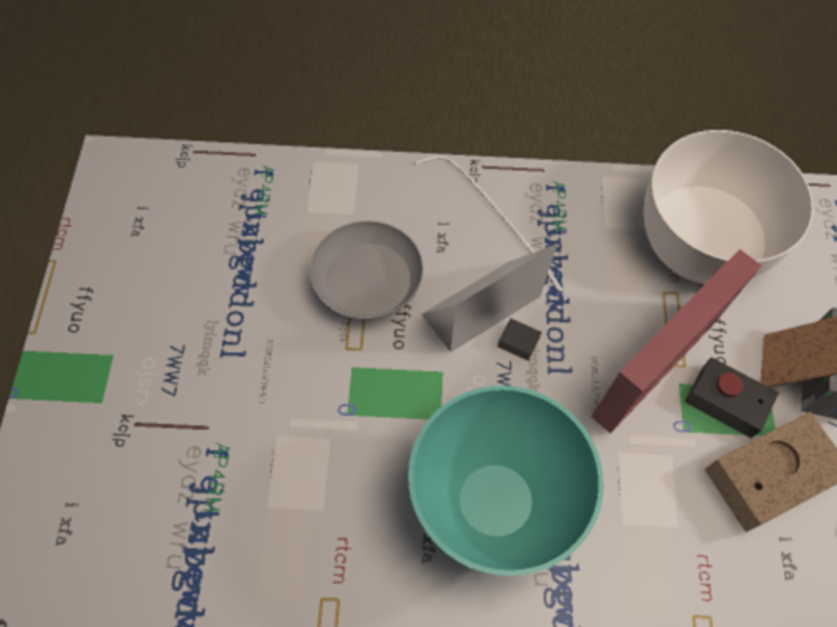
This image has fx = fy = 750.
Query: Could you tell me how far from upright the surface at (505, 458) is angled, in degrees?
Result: Around 40°.
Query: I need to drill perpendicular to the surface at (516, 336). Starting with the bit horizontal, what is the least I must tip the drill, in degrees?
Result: Around 89°.
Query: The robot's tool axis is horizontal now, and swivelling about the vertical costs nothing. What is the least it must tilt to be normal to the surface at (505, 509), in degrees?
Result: Around 90°.
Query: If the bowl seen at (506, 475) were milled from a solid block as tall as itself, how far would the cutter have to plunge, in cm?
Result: Around 9 cm.
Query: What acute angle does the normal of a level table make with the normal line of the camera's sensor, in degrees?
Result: Around 28°.
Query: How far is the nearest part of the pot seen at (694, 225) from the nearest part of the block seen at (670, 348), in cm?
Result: Around 1 cm.
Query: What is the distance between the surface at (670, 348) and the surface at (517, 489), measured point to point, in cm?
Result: Around 21 cm.
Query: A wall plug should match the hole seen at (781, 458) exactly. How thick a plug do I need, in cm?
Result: Around 4 cm.
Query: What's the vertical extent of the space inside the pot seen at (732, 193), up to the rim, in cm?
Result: Around 8 cm.
